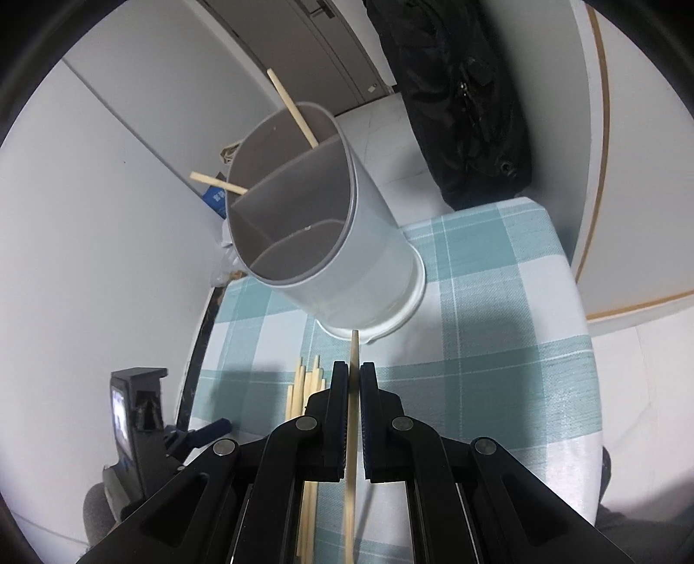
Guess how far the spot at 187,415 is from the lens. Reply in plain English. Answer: Maybe 90.5 cm.
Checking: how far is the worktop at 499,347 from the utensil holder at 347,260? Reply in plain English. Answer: Around 12.6 cm, point to point.
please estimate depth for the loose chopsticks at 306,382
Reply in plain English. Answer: Depth: 24.1 cm.
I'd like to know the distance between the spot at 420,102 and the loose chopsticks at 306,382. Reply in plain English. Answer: Somewhere around 34.2 cm.
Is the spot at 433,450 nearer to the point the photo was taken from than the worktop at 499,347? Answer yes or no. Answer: Yes
